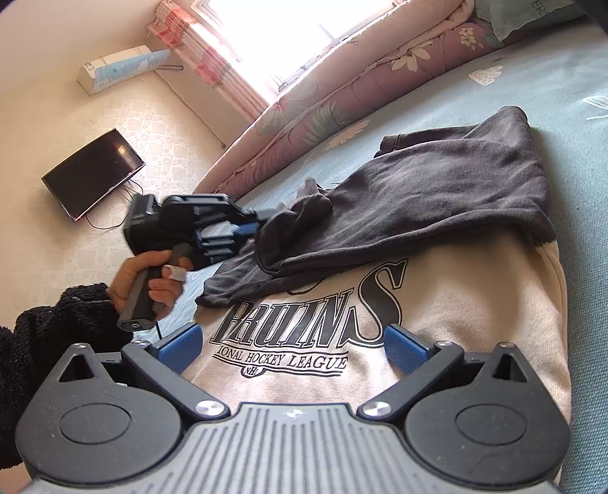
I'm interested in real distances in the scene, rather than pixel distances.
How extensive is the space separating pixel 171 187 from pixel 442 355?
2347 mm

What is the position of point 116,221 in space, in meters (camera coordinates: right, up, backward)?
(-1.243, 0.278, -1.697)

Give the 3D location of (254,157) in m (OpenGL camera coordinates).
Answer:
(-0.152, 0.409, -1.056)

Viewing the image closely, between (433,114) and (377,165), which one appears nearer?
(377,165)

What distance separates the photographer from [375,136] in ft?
1.601

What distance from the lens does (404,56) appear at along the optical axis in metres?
0.579

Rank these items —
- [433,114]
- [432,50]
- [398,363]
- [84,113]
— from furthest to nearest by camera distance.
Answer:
[84,113] > [432,50] > [433,114] > [398,363]

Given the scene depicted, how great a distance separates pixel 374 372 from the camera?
13.5 centimetres

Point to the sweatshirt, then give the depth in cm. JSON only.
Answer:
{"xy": [475, 311], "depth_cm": 11.2}

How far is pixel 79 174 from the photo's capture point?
1468 millimetres

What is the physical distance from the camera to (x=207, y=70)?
222.7 centimetres

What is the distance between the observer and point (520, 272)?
101 millimetres

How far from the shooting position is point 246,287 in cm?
33.5

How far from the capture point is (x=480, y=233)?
134 mm

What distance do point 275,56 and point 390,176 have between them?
8.848 feet

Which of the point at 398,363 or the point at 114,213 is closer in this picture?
the point at 398,363

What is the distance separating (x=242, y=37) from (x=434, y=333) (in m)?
3.025

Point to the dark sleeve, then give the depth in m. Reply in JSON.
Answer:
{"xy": [410, 197], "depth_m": 0.196}

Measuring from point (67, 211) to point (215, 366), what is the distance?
1821 millimetres
